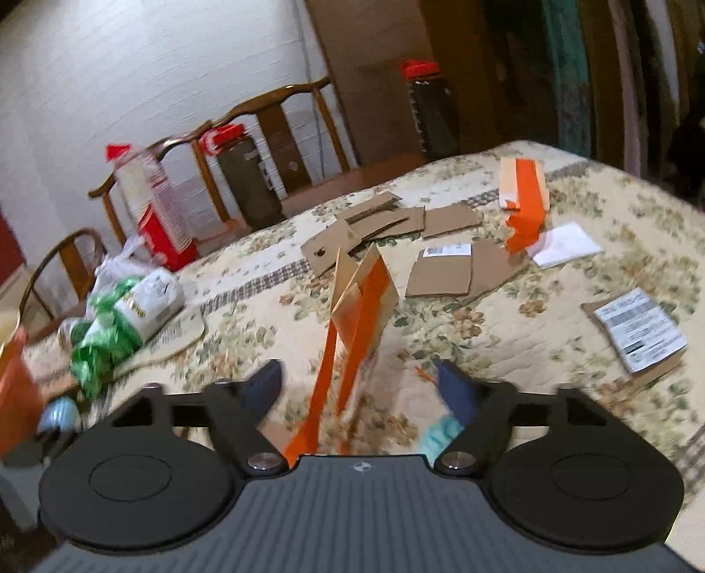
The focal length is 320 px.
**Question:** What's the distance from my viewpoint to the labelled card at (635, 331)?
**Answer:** It's about 15.9 centimeters away.

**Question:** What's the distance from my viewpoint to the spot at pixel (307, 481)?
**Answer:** It's about 5.1 centimeters away.

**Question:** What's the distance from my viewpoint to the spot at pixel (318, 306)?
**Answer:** It's about 29.1 centimeters away.

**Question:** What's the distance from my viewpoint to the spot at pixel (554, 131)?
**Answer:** It's about 84.8 centimeters away.

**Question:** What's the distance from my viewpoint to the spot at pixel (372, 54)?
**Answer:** It's about 84.2 centimeters away.

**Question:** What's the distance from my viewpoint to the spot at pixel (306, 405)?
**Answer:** It's about 21.0 centimeters away.

